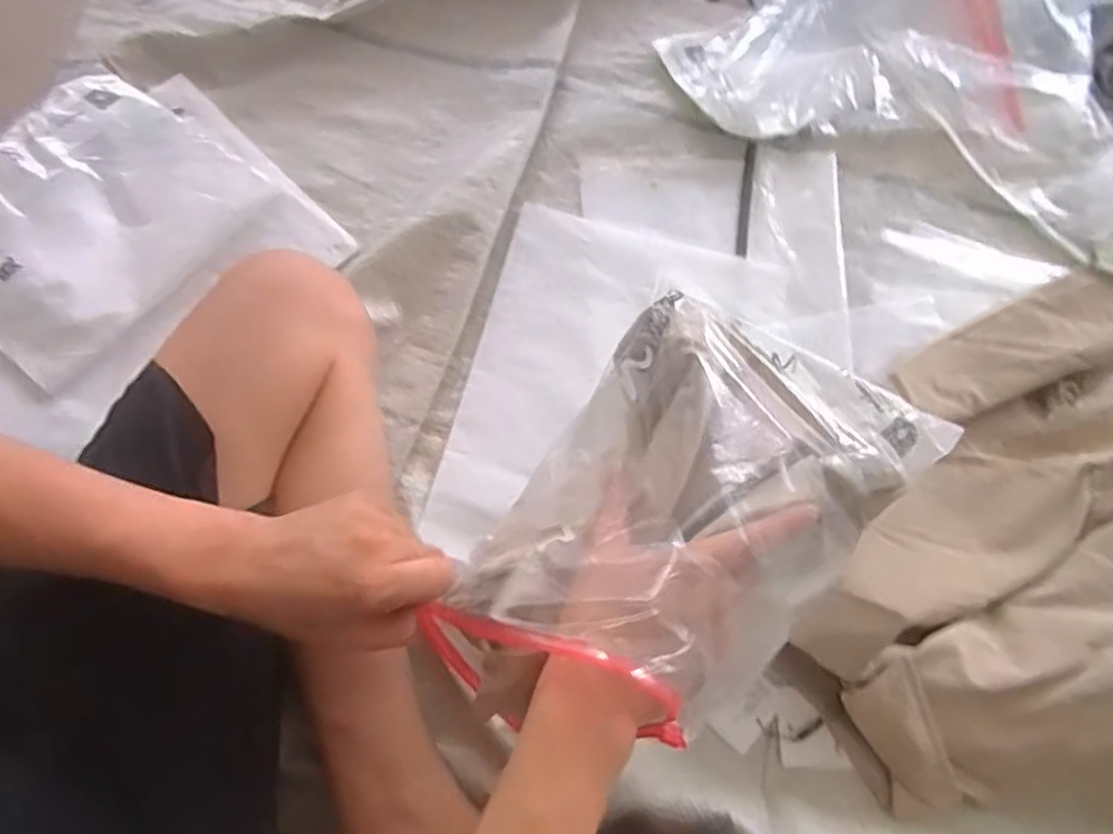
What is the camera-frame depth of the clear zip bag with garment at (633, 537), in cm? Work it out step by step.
Opposite edges: (792, 344), (516, 724)
Physical span across the line of sight ≈ 31.6 cm
Span in the image = sqrt((792 - 516)^2 + (724 - 344)^2) = 470 px
Focal length ≈ 690 px
Distance = focal length * physical span / span in the image = 690 * 31.6 / 470 = 46.4 cm
